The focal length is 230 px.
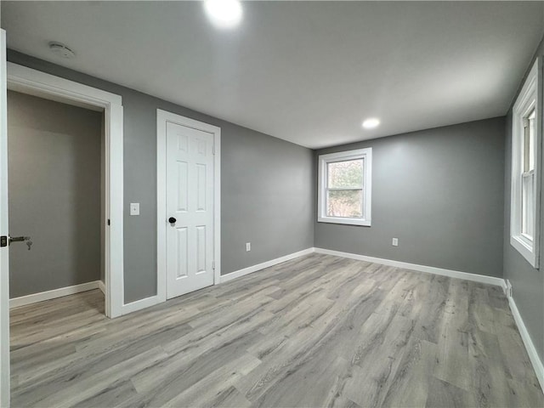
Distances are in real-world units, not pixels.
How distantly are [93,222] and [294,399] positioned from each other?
124 inches

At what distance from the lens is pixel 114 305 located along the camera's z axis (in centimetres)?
225

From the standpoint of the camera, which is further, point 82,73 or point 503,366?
point 82,73

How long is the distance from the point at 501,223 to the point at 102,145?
5.33 meters

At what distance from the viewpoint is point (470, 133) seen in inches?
129

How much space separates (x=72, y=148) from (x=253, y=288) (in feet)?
9.45

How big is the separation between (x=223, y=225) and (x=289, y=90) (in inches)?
75.9

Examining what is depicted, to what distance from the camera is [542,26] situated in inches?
58.1

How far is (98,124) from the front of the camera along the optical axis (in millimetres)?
3068

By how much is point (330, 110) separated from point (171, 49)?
6.11 ft

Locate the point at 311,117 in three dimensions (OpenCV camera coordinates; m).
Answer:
(0.53, -1.16, 3.11)

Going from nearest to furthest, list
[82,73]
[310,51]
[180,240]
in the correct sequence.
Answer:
[310,51]
[82,73]
[180,240]

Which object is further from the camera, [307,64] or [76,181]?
[76,181]

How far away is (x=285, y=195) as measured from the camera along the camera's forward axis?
4324mm

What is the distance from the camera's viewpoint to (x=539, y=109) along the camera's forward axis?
1.63m

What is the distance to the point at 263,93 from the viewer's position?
7.93 feet

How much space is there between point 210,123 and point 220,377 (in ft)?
8.99

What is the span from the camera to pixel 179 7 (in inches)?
53.3

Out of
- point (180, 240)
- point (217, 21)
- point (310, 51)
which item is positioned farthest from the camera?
point (180, 240)

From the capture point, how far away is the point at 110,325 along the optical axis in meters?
2.11

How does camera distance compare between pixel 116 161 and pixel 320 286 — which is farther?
pixel 320 286

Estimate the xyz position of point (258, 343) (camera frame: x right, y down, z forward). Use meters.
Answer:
(-0.11, 1.12, 1.85)

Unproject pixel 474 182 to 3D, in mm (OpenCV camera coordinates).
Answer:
(2868, -307, 3262)
